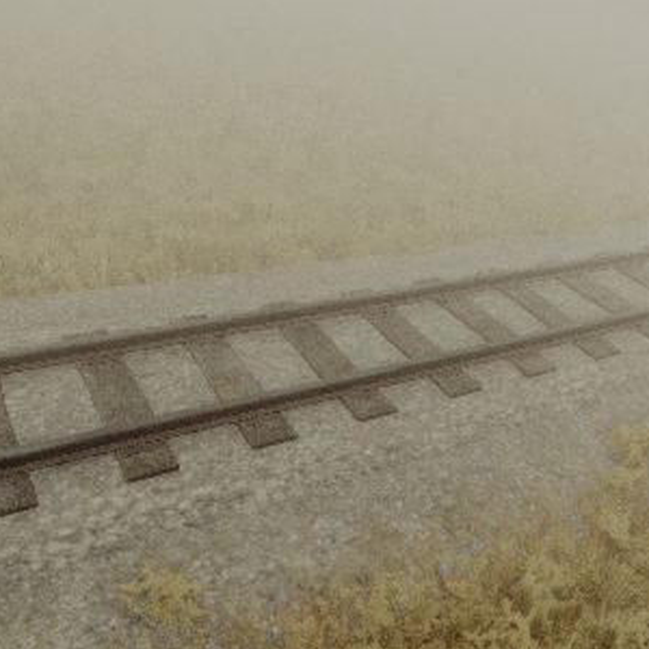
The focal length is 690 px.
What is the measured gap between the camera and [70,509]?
5.65 meters

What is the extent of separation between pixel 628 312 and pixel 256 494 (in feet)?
18.2

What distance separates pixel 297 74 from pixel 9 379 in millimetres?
15319

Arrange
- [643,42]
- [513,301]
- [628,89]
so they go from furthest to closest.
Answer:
[643,42], [628,89], [513,301]

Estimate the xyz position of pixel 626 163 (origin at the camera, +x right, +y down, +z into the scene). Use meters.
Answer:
(7.66, -4.02, 17.40)

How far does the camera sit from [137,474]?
5.95m

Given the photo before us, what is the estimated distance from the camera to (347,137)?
53.6 ft

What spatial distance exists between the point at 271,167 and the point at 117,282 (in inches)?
213

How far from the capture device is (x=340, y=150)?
16.1 m

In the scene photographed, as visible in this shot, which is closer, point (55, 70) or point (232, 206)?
point (232, 206)

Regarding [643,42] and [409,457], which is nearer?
[409,457]

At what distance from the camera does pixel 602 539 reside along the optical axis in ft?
20.2

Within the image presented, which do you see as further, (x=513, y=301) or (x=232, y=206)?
(x=232, y=206)

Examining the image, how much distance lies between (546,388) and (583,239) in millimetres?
5497

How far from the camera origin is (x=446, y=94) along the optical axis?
67.7ft

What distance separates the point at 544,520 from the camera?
19.8 ft

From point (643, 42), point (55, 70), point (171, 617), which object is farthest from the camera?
point (643, 42)

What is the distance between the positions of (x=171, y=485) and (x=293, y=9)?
29981mm

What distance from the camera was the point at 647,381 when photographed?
789 centimetres

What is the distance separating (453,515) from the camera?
19.4ft

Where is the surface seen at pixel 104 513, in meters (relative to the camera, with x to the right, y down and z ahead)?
(-1.70, 1.52, 5.64)

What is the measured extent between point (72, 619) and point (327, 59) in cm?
2113
